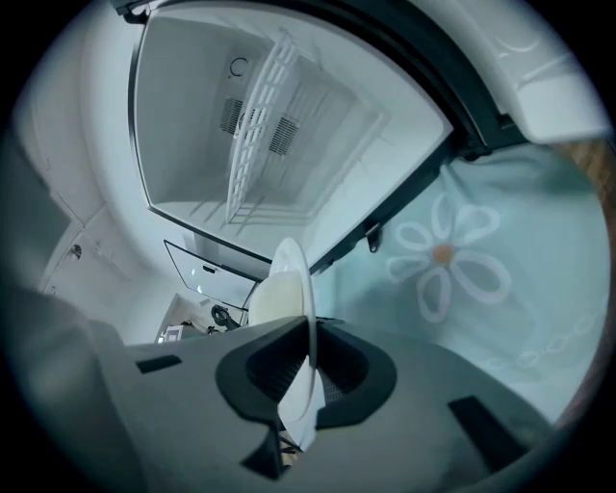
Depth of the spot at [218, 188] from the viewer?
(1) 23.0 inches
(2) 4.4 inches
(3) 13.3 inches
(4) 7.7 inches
3
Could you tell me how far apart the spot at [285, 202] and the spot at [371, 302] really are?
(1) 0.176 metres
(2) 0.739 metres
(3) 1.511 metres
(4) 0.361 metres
4
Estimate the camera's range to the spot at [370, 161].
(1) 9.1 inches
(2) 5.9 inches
1
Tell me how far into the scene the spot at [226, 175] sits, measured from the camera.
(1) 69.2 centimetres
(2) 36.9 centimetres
2
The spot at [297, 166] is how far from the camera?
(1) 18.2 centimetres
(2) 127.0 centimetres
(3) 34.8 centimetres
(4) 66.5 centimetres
3
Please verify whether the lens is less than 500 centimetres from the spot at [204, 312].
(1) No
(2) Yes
2
